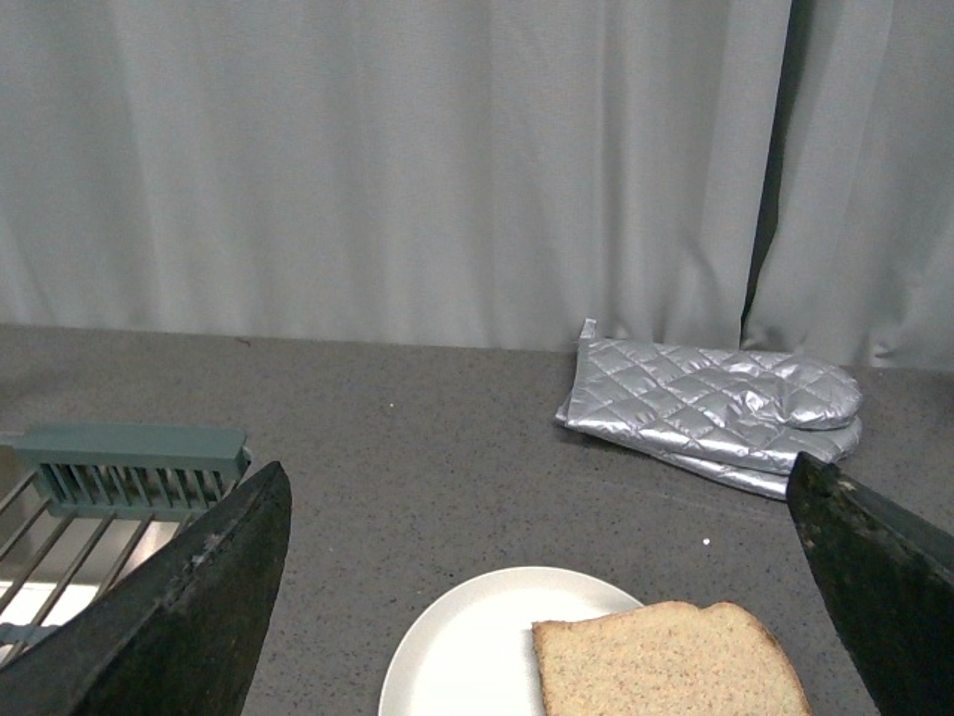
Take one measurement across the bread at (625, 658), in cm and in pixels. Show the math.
Actual span ≈ 13.8 cm
Edge pixels: (537, 658), (786, 658)
Span in the image = 786 − 537 = 249 px
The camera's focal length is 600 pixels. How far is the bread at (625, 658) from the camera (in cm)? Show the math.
Distance = focal length × actual span ÷ span in the image = 600 × 13.8 ÷ 249 = 33.3 cm
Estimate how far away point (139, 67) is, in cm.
53.5
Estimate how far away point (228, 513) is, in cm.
8.3
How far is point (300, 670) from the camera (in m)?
0.353
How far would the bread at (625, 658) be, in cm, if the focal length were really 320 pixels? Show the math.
Distance = focal length × actual span ÷ span in the image = 320 × 13.8 ÷ 249 = 17.7 cm
